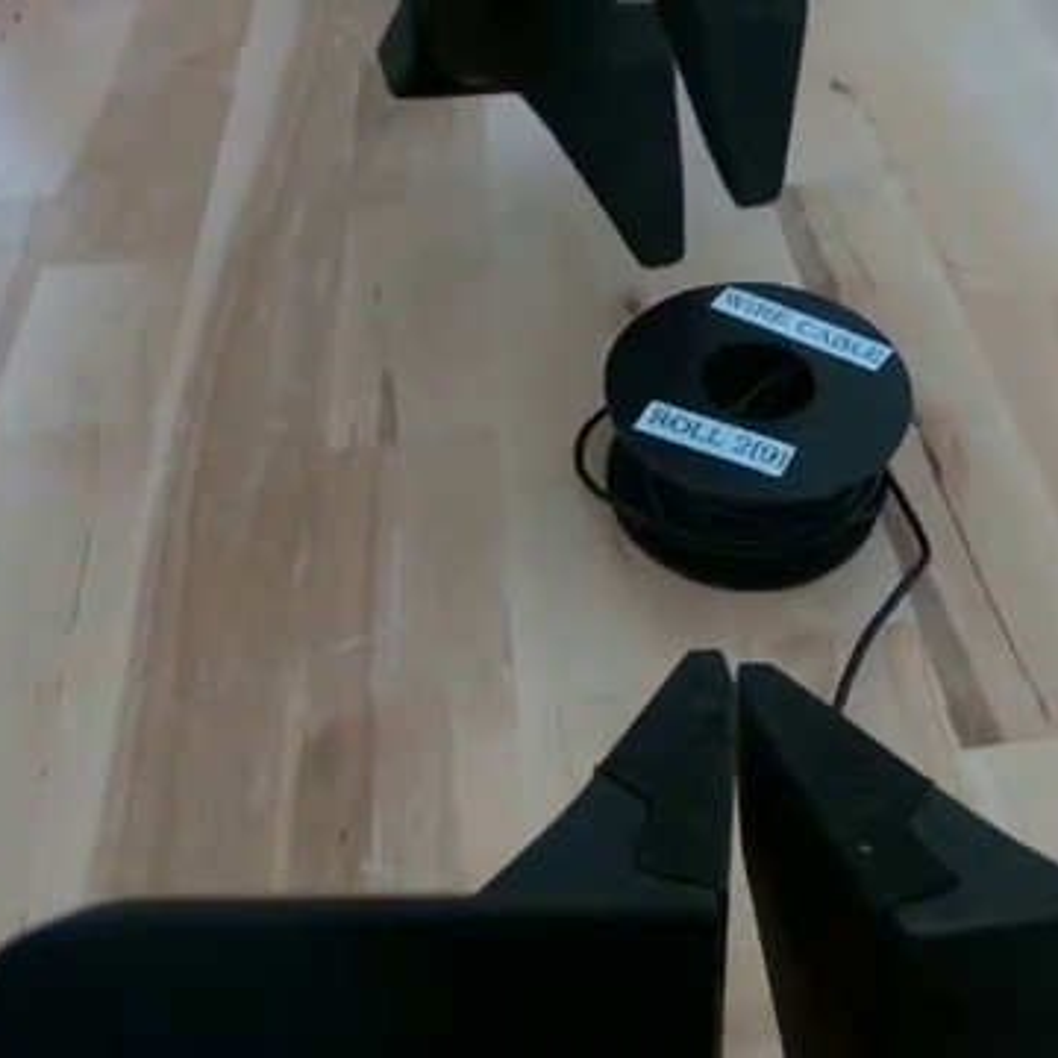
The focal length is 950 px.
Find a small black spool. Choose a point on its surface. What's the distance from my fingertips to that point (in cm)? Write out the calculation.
Where the fingertips would meet: at (737, 696), depth ≈ 10.9 cm
Small black spool: at (762, 395), depth ≈ 21.3 cm
Ahead = object depth - fingertip depth = 21.3 - 10.9 = 10.4 cm
Right of the fingertips ≈ 1.6 cm
Down from the fingertips ≈ -5.0 cm
Total distance = √(ahead² + right² + down²) = √(10.4² + 1.6² + (-5.0)²) = 11.6 cm
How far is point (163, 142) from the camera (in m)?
0.316
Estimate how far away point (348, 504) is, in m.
0.228
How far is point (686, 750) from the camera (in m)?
0.080
